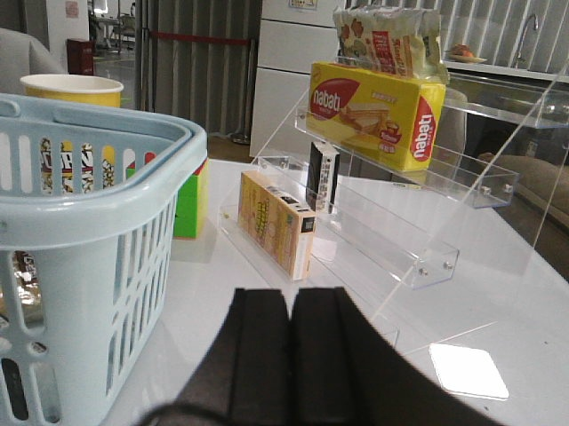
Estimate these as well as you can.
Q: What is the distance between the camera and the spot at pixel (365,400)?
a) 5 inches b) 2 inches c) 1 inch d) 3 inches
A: d
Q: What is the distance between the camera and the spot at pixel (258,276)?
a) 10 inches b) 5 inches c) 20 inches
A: c
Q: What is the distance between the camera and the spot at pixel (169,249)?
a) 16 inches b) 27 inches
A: a
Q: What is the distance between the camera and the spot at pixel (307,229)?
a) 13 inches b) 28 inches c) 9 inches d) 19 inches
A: d
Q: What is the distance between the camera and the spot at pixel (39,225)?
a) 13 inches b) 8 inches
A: b
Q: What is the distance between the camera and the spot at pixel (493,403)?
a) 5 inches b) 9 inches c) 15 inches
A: c
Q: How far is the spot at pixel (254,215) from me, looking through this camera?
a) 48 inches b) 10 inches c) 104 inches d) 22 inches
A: d
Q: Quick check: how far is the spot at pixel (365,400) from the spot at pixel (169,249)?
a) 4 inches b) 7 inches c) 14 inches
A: c
